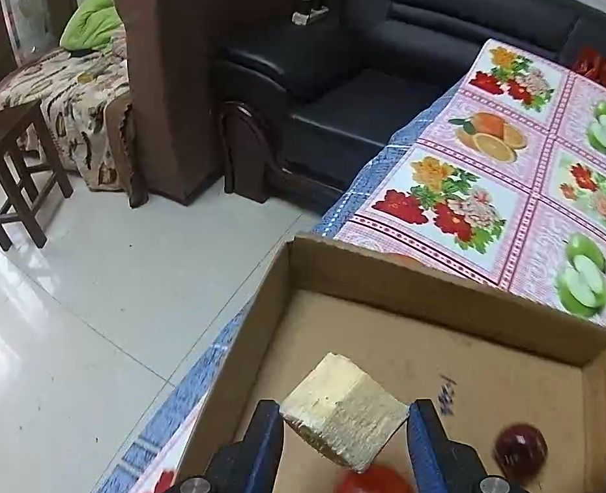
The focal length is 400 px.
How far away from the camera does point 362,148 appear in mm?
1078

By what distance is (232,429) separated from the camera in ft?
0.569

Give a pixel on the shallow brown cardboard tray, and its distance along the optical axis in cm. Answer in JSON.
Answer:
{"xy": [602, 366], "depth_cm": 18.4}

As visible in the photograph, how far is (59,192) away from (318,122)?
1248mm

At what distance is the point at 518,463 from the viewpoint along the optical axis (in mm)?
147

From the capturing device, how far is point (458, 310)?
0.207m

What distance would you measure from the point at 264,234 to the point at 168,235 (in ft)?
1.138

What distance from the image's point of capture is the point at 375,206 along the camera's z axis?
0.294m

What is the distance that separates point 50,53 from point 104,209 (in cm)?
140.2

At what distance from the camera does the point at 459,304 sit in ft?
0.672

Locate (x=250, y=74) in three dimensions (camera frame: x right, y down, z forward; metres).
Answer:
(-0.166, -0.522, 1.135)

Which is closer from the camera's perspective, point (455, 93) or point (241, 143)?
point (455, 93)

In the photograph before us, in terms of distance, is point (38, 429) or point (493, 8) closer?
point (38, 429)

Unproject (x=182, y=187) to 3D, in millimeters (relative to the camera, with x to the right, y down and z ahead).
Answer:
(-430, -218, 1390)

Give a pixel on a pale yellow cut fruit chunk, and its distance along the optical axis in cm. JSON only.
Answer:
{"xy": [343, 419], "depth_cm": 9.9}

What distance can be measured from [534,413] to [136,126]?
138.5 cm

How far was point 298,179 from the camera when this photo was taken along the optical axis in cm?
129.0

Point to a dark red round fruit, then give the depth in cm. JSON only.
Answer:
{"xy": [522, 448], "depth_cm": 14.8}

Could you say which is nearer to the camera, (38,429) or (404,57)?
(38,429)

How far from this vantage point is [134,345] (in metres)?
1.088
